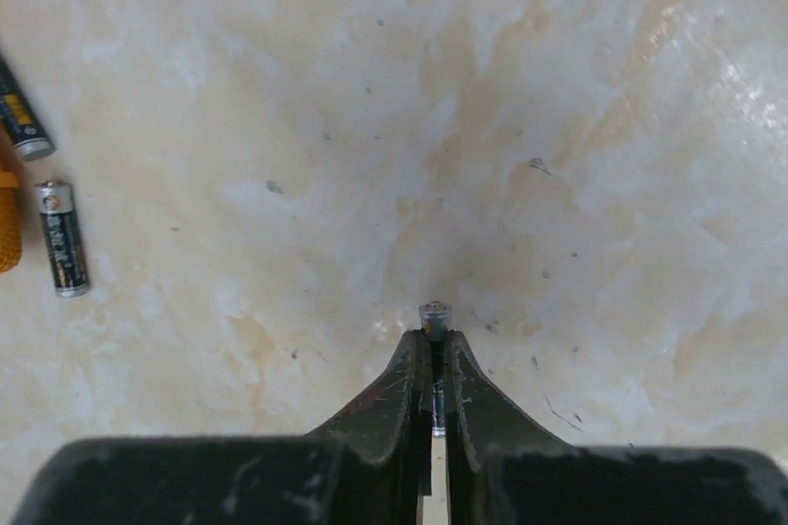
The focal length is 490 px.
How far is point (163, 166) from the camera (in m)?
0.166
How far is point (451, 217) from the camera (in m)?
0.147
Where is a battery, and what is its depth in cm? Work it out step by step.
Pixel: (55, 191)
Edges: (51, 180), (73, 295)
Size in the image = sqrt((73 - 51)**2 + (295 - 180)**2) = 117 px
Real size ~ 4.3 cm
Depth = focal length * real size / size in the image = 490 * 4.3 / 117 = 18.0 cm
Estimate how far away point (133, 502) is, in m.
0.031
